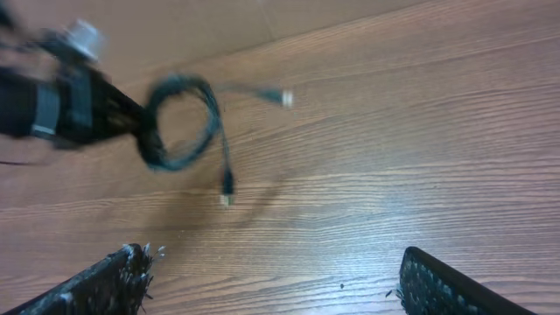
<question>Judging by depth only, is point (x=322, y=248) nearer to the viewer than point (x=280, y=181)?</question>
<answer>yes</answer>
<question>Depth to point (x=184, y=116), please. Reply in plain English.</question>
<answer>Approximately 68.1 centimeters.</answer>
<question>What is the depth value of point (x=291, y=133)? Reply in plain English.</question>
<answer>It's about 55.7 centimeters away.</answer>
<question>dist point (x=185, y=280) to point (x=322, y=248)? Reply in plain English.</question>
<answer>About 24.6 centimeters apart.</answer>
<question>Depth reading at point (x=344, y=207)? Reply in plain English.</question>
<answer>Estimated at 45.7 centimeters.</answer>
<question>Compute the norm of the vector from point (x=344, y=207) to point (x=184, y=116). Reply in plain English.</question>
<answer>~43.8 centimeters</answer>
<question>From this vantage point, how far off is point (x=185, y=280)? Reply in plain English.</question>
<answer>The camera is 48.9 centimeters from point (x=185, y=280).</answer>
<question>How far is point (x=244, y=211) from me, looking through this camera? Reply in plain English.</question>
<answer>It's about 51.3 centimeters away.</answer>
